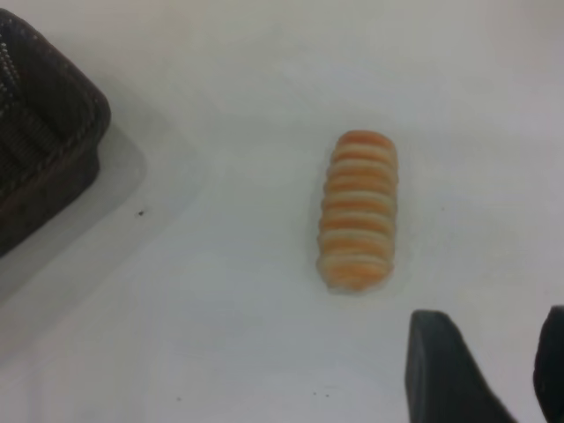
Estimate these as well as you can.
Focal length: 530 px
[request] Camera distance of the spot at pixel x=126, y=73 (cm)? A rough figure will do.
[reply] 58 cm
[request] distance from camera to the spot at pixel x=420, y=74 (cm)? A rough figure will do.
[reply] 55 cm
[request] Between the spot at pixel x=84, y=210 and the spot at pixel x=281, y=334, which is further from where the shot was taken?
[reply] the spot at pixel x=84, y=210
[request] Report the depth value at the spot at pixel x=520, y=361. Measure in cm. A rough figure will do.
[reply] 41 cm
